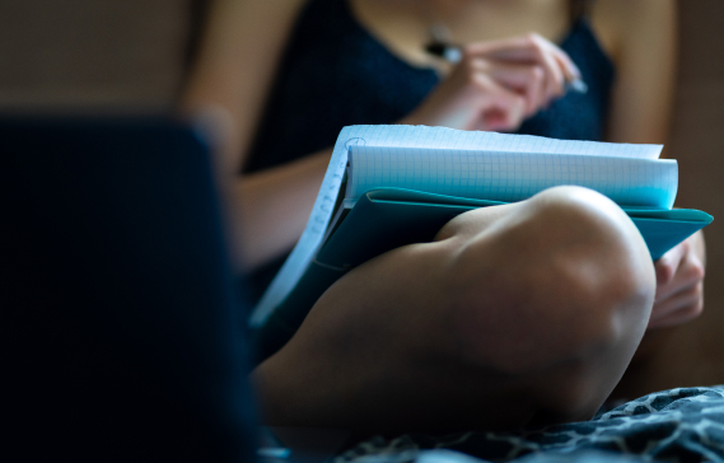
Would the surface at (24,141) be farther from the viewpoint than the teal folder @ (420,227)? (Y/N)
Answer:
N.
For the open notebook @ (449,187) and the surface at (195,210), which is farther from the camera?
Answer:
The open notebook @ (449,187).
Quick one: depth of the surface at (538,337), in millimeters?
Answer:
422 mm.
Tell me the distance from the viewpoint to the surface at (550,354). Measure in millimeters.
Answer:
427 mm.
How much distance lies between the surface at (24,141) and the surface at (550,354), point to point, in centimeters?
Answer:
28.4 cm.
